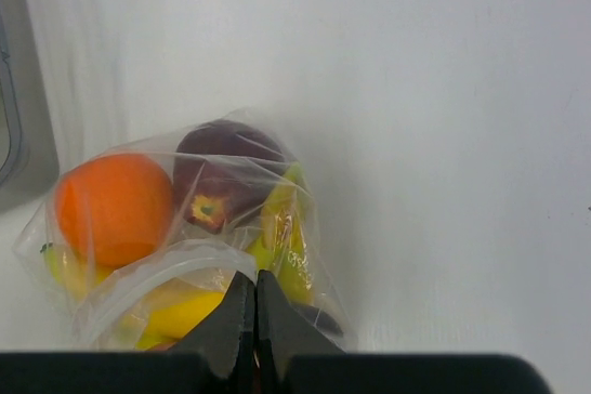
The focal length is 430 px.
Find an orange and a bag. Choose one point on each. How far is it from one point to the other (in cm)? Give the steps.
Orange: pixel (113, 201), depth: about 25.7 cm
Bag: pixel (138, 243), depth: about 25.4 cm
Difference in the image plane: about 3.0 cm
Depth difference = 25.7 - 25.4 = 0.3 cm
Total distance = sqrt(difference in the image plane^2 + depth difference^2) = sqrt(3.0^2 + 0.3^2) = 3.0 cm
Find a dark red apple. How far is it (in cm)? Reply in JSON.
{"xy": [221, 193], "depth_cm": 25.9}
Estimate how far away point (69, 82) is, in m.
0.391
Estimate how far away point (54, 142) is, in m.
0.382
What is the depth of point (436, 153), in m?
0.324
